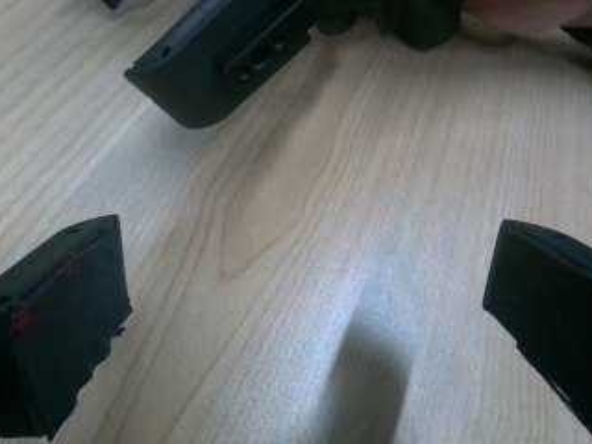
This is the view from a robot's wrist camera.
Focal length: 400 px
What depth would a depth sensor at the camera report for the surface at (226, 396)?
[A] 6 centimeters [B] 10 centimeters
-> B
What distance is the surface at (185, 341) from the camera at?
[A] 10 centimeters [B] 20 centimeters [C] 5 centimeters
-> A
distance camera the surface at (380, 117)
[A] 23 centimeters [B] 11 centimeters [C] 16 centimeters [D] 33 centimeters
-> C
